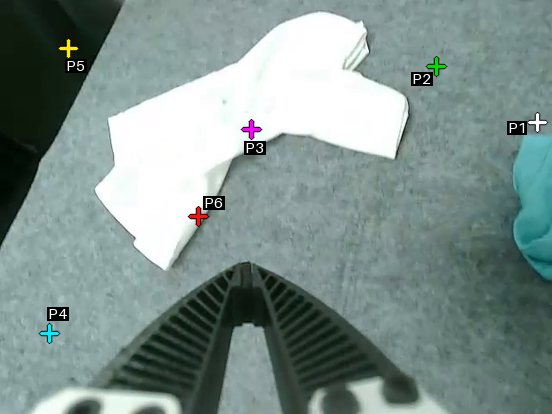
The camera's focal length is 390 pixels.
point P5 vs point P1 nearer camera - point P1
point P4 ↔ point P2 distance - 0.458 m
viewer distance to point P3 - 0.376 m
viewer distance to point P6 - 0.369 m
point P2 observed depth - 0.377 m
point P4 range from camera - 0.383 m
